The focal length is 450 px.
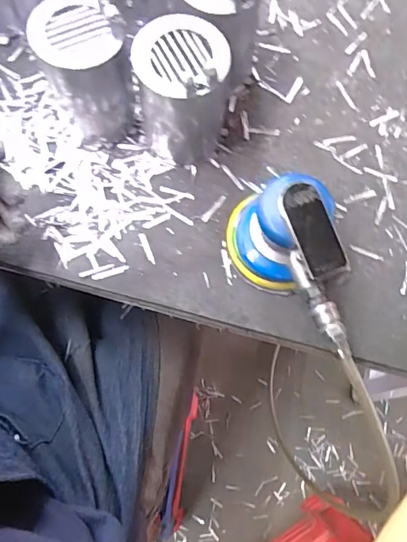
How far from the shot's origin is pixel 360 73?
572 millimetres

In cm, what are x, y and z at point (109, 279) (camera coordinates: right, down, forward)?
(-10.0, 1.4, 47.6)

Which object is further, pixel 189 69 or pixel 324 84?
pixel 324 84

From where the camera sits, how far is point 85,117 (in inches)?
19.27

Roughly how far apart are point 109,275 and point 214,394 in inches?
30.75

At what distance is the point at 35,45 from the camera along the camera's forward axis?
443mm

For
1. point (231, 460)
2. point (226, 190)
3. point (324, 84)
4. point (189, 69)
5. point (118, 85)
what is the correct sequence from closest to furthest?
point (189, 69) → point (118, 85) → point (226, 190) → point (324, 84) → point (231, 460)

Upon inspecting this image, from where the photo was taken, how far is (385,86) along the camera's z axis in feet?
1.845

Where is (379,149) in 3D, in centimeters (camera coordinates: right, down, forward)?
(20.0, -13.3, 53.7)

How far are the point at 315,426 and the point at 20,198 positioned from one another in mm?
994

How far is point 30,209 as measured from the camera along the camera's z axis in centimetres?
50.6

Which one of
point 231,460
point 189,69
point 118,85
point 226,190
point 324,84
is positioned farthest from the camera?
point 231,460

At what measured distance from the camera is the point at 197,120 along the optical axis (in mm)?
553

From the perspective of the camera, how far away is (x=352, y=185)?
1.704ft

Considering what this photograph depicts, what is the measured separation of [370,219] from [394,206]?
0.033 meters

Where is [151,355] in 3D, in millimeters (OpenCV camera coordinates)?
(-67, 112, 563)

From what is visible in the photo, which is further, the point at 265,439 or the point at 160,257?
the point at 265,439

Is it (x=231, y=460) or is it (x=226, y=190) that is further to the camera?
(x=231, y=460)

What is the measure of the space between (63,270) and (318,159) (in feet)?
1.023

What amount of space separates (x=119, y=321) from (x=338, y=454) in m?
0.818

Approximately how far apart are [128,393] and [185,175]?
0.855 feet

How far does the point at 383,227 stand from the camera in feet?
1.647

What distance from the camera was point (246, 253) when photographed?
0.475 meters
